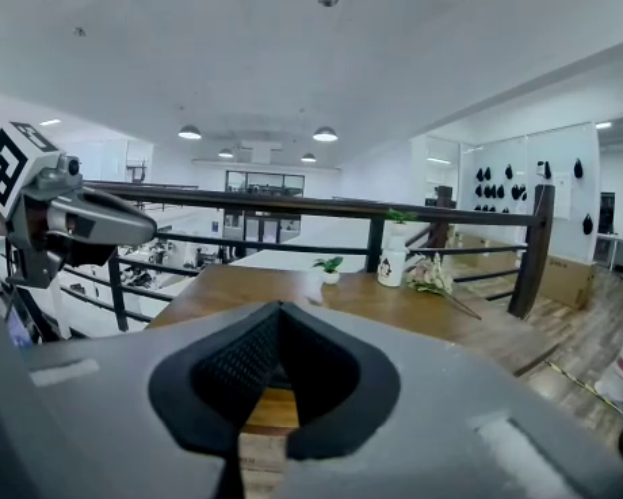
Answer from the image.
the dark railing at (x=255, y=198) range from camera: 0.85 m.
the spot at pixel (x=129, y=64) / the dark railing at (x=255, y=198) distance: 3.93 m.
the spot at pixel (x=220, y=75) distance to camera: 2.47 m.
camera range to the spot at pixel (x=304, y=79): 2.77 m.
the spot at pixel (x=267, y=147) distance from lens: 5.13 m.
real distance the spot at pixel (x=148, y=232) to the spot at pixel (x=304, y=79): 3.90 m.
the spot at pixel (x=148, y=232) distance from viewpoint: 0.15 m.
the spot at pixel (x=454, y=308) observed depth: 0.60 m.
